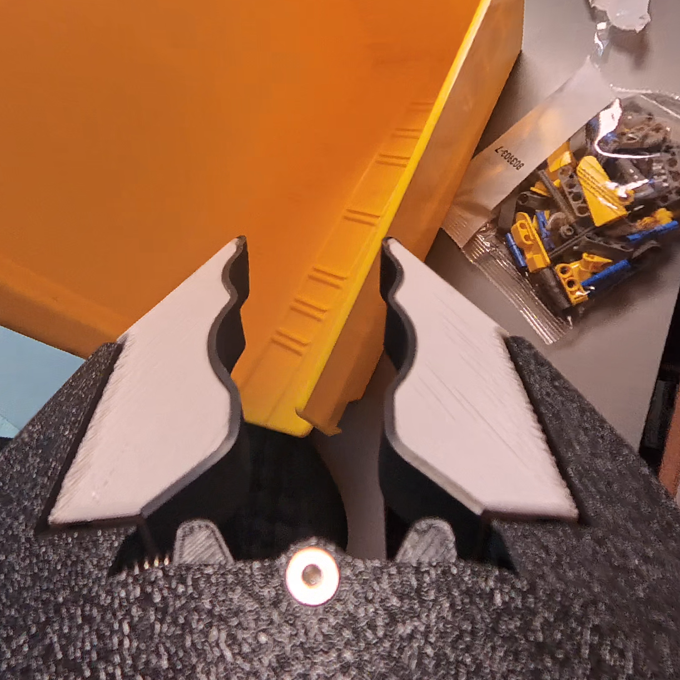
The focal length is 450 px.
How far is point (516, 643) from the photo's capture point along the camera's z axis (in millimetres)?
52

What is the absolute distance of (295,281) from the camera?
0.282 meters

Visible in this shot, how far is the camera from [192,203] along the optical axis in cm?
23.8

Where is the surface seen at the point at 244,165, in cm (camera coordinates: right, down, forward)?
(-5.9, -10.7, 25.7)

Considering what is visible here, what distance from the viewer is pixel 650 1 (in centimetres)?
26.2

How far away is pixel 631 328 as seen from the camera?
248mm

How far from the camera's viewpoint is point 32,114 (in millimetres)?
164

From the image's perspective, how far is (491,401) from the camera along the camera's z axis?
3.25 inches

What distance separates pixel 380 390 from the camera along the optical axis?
300 mm

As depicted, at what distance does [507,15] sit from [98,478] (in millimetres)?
284

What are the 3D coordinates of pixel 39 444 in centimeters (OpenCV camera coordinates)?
(-4.8, 1.6, 7.1)

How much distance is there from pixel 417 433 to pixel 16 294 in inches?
6.99

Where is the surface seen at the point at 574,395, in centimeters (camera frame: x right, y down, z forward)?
(4.2, 0.9, 8.5)

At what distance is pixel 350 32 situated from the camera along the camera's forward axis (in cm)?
29.0

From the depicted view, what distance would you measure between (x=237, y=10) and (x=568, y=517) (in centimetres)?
27.1

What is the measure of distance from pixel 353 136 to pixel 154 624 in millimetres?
312

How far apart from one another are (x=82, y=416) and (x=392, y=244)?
0.295 feet
